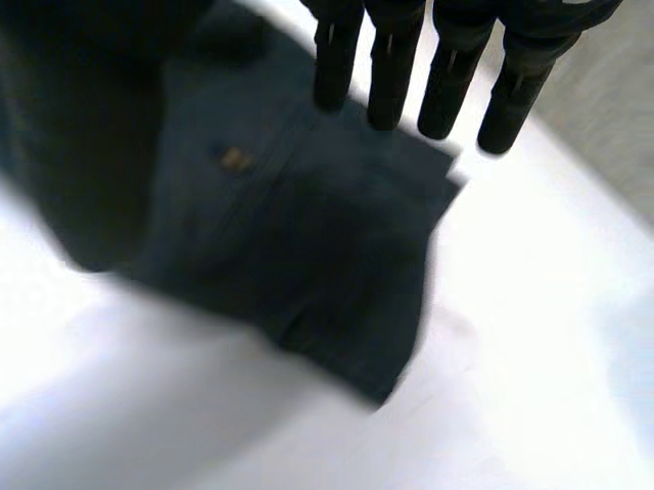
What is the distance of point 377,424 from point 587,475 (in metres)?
0.139

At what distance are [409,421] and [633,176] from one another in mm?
586

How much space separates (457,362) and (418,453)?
0.064 metres

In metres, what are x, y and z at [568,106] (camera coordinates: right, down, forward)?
(0.379, -0.209, 0.617)

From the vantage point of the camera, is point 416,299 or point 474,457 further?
point 416,299

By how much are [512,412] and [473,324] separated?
0.056 m

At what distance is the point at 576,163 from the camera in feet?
2.048

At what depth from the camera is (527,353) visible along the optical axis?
0.886 feet

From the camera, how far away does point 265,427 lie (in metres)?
0.176

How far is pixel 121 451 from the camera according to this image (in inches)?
6.06

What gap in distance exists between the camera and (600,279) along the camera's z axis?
398 mm

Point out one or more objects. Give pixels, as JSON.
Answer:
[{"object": "garment", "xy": [297, 224]}]

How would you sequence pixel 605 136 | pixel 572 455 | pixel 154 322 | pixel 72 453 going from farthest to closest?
pixel 605 136 > pixel 572 455 > pixel 154 322 > pixel 72 453

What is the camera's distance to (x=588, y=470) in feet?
0.757

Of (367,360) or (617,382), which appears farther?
(617,382)

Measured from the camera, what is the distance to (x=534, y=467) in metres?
0.214

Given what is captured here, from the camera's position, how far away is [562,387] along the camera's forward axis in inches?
10.44

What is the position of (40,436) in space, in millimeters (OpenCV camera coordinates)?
(-105, 72, 148)
